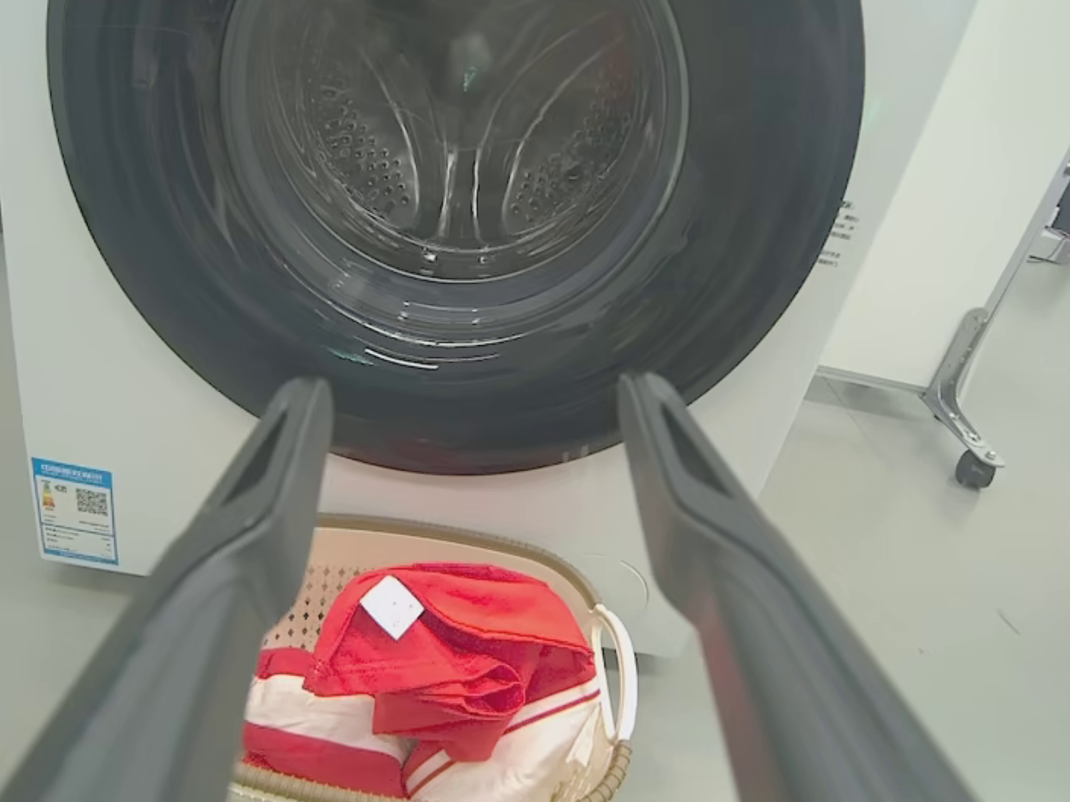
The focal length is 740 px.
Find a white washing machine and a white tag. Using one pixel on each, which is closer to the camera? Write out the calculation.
White washing machine: at (477, 5), depth ~ 48.5 cm
White tag: at (389, 602), depth ~ 43.4 cm
Comparison: 43.4 < 48.5
Answer: white tag
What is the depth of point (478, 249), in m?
0.562
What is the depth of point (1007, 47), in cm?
100.1
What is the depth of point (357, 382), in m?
0.538
